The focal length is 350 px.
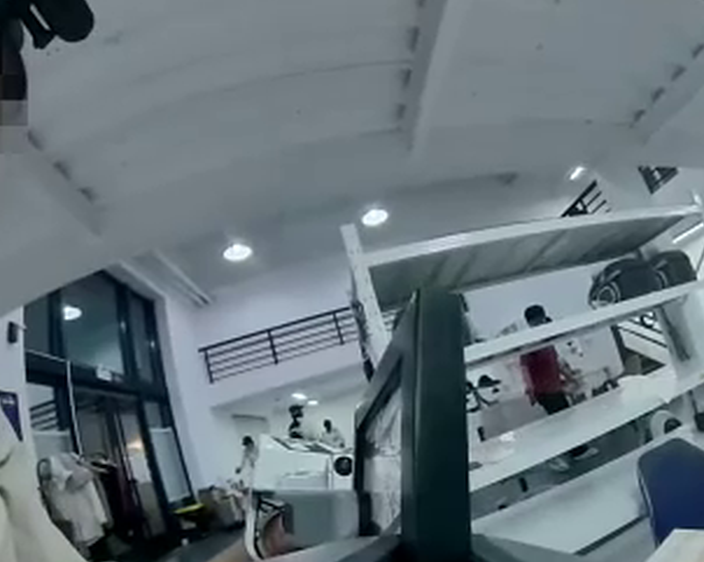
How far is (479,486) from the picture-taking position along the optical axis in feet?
3.231

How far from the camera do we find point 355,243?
51.48 inches

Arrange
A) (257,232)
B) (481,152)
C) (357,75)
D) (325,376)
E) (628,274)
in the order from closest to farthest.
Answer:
(628,274), (357,75), (481,152), (257,232), (325,376)

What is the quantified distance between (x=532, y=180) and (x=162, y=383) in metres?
8.232

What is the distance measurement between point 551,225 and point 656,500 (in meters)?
1.192

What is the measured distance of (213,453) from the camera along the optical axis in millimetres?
6266

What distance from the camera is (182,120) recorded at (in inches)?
68.59

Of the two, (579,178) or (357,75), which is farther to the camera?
(579,178)

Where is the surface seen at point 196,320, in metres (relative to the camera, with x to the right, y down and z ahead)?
(-3.426, 0.765, 7.735)

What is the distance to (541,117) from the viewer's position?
2.237m

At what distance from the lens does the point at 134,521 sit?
3335 mm

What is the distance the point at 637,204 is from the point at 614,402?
1611mm

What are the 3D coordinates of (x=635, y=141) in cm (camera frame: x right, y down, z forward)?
(218.2, -127.9, 228.8)

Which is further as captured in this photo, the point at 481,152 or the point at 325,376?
the point at 325,376

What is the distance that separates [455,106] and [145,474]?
5.917m

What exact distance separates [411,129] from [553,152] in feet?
3.573

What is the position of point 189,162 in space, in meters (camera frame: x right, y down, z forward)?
(-0.912, -0.682, 2.000)

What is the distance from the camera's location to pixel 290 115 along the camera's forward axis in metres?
1.910

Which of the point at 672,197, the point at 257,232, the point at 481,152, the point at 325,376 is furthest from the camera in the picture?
the point at 325,376

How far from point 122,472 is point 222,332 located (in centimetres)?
375.4

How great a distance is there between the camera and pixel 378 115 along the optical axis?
2036 millimetres

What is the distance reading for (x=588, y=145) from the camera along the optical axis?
226.7 centimetres
